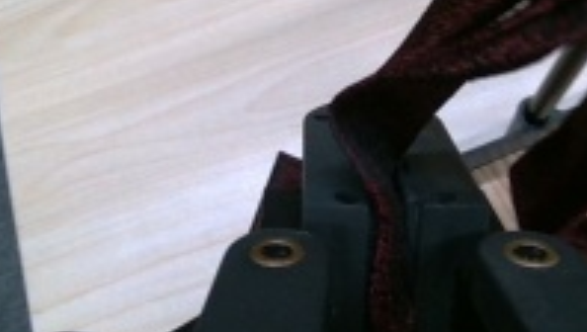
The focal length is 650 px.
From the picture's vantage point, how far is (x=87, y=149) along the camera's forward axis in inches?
10.76

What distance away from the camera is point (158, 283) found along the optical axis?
0.816ft

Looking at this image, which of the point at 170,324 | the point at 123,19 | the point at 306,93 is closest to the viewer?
the point at 170,324

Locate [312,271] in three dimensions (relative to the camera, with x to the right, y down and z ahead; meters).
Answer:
(0.002, 0.012, 0.073)

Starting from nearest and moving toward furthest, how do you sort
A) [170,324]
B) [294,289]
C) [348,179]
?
[294,289]
[348,179]
[170,324]

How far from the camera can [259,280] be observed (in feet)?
0.236

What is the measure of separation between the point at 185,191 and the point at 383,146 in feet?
0.573

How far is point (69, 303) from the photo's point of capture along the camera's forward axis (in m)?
0.251

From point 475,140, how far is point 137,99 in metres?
0.142

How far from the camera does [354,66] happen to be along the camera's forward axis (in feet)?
0.880

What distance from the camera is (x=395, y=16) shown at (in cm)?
27.3

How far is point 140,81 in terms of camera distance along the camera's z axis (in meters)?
0.281

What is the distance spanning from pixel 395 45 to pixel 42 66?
6.15 inches

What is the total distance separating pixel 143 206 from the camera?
0.855 ft

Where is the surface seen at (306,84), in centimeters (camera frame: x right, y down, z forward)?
(0.6, -3.4, 26.9)

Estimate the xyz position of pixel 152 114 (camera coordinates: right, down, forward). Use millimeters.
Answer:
(-59, -22, 274)

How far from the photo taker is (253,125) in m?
0.266

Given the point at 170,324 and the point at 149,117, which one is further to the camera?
the point at 149,117

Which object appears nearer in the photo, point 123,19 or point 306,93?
point 306,93

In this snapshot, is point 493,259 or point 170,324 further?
point 170,324

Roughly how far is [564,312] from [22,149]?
25.7cm

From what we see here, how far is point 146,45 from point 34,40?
0.178 ft
